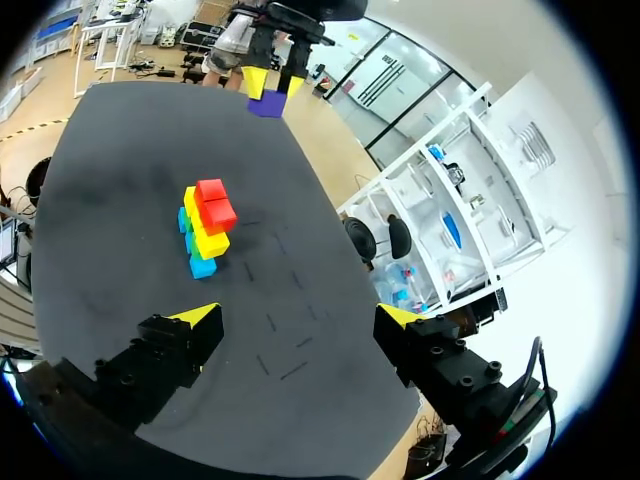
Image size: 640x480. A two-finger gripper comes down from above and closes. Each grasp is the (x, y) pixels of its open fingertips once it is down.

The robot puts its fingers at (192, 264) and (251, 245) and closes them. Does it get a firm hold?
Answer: No

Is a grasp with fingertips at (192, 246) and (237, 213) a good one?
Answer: Yes

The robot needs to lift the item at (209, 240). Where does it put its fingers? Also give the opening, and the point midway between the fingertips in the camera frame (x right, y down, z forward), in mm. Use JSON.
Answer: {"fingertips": [[183, 192], [234, 237]], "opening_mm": 90, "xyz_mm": [-122, -23, 240]}

